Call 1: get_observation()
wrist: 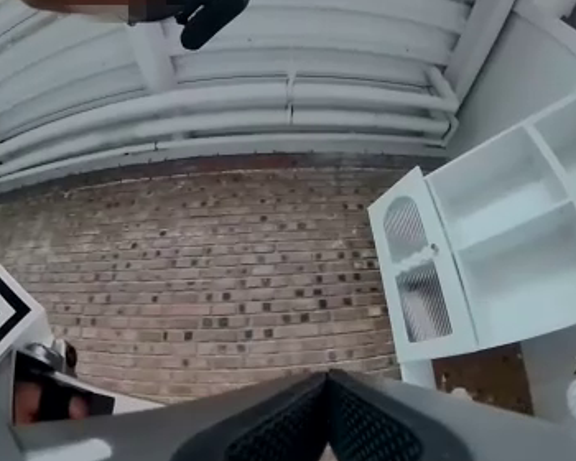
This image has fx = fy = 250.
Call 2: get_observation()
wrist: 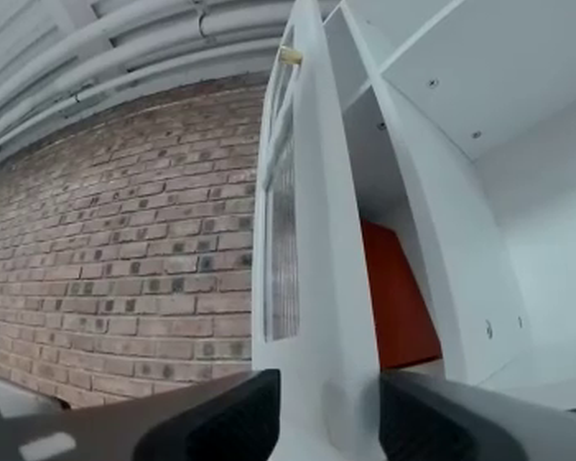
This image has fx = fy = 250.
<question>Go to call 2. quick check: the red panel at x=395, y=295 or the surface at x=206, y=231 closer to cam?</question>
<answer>That would be the red panel at x=395, y=295.</answer>
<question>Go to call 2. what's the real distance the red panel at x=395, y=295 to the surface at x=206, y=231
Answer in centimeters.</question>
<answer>Approximately 57.9 cm.</answer>
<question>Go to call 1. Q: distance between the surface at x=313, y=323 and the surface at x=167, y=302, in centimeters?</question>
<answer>Straight line: 69.4 cm.</answer>
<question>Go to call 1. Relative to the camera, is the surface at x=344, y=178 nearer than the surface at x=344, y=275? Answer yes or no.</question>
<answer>No.</answer>
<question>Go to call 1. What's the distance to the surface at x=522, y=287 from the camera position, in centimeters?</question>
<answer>I'd say 63.4 cm.</answer>
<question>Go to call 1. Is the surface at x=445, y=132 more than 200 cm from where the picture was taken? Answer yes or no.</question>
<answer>No.</answer>
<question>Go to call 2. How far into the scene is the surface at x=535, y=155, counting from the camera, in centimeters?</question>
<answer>The depth is 24.5 cm.</answer>
